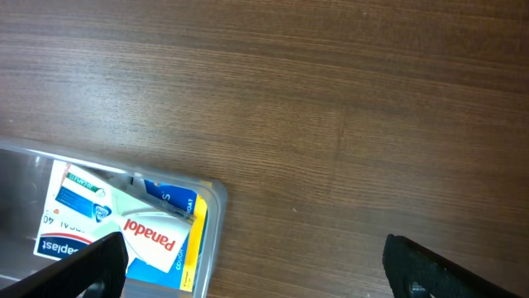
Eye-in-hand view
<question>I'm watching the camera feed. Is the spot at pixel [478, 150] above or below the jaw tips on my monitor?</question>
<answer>Above.</answer>
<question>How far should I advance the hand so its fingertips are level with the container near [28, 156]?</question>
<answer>Around 20.4 cm.</answer>
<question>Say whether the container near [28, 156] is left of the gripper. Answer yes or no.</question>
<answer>Yes.</answer>
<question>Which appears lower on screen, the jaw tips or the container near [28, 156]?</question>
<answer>The jaw tips.</answer>
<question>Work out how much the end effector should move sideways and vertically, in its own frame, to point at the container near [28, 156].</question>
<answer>Left by 27.4 cm, down by 6.6 cm.</answer>
